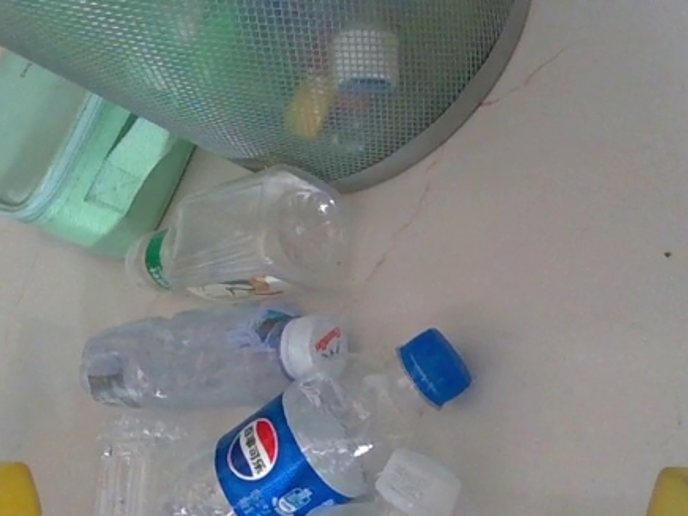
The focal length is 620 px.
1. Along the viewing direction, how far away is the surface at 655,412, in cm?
22.7
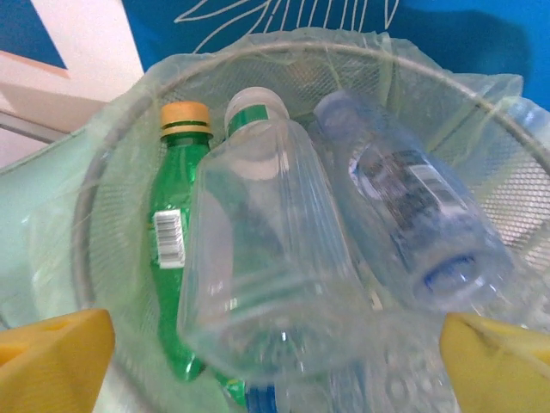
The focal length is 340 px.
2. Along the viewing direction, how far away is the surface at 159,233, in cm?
18.4
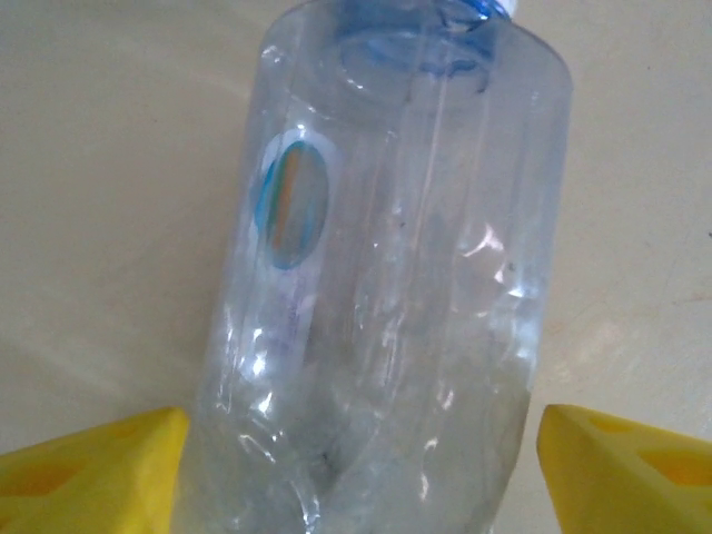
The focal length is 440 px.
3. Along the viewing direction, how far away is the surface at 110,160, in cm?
9.7
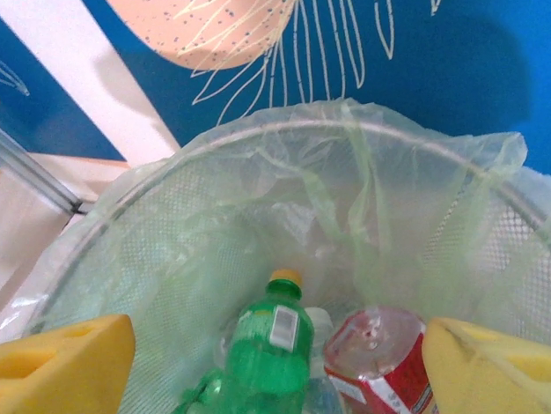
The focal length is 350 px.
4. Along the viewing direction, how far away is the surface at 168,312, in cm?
25.0
